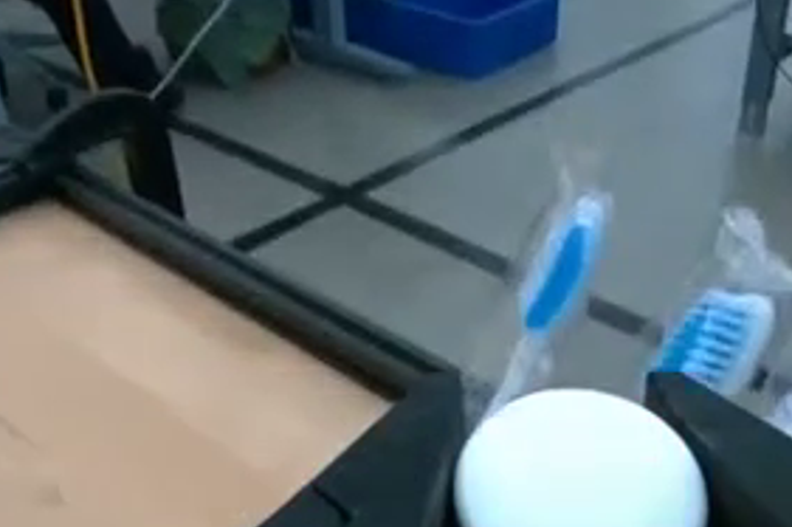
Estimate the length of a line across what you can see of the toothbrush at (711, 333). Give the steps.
Real size: about 1.6 cm
Edge pixels: (678, 322), (760, 351)
Apparent size = sqrt((760 - 678)^2 + (351 - 322)^2) = 87 px
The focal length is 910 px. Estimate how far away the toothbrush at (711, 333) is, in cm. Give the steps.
Depth = focal length * real size / apparent size = 910 * 1.6 / 87 = 16.7 cm
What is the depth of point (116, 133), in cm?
57.4
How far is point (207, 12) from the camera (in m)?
2.83
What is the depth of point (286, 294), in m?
0.43
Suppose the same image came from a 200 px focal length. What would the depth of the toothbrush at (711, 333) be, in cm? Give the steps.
Depth = focal length * real size / apparent size = 200 * 1.6 / 87 = 3.7 cm
